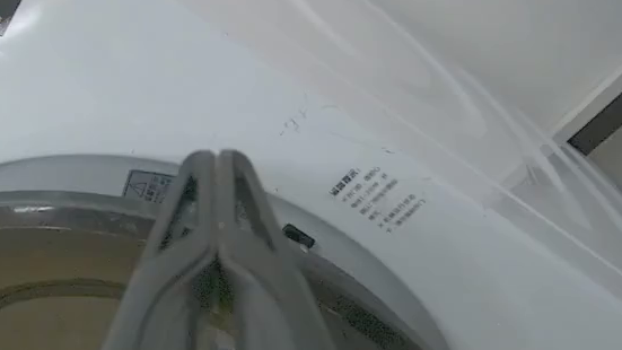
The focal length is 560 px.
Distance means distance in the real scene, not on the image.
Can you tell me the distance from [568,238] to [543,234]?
0.142ft

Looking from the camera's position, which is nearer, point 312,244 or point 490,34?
point 312,244

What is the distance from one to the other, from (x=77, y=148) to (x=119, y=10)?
3.58 inches

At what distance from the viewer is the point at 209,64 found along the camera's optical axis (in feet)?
0.938

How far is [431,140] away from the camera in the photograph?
36.5cm

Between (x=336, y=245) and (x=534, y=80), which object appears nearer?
(x=336, y=245)

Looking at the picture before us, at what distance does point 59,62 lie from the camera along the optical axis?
28.4cm

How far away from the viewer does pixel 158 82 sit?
29.0 cm

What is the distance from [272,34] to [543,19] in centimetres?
61.3

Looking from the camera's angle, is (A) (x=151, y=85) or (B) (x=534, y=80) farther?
(B) (x=534, y=80)

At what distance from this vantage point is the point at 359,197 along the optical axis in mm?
329

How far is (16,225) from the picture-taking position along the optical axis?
0.289 m

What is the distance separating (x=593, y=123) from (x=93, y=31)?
2.641 ft

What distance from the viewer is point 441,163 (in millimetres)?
345

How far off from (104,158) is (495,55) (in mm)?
668

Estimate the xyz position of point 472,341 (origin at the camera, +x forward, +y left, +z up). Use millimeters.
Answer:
(393, -102, -107)

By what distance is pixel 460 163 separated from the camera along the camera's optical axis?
0.371 meters

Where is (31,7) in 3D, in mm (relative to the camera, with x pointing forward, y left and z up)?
(268, 147, 89)

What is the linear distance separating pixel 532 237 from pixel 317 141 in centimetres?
14.1

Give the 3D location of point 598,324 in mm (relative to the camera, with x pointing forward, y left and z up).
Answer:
(390, -177, -92)

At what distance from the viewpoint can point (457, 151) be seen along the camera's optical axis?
38.8 cm
